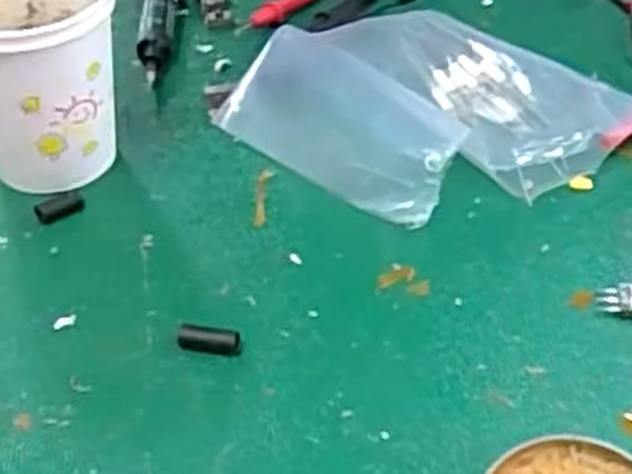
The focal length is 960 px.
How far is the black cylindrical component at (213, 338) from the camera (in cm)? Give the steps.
Edges: (176, 336), (241, 344)
Real size ≈ 2.5 cm
Apparent size = √((241 − 176)² + (344 − 336)²) = 65 px
Distance from the camera = focal length × real size / apparent size = 960 × 2.5 / 65 = 36.9 cm
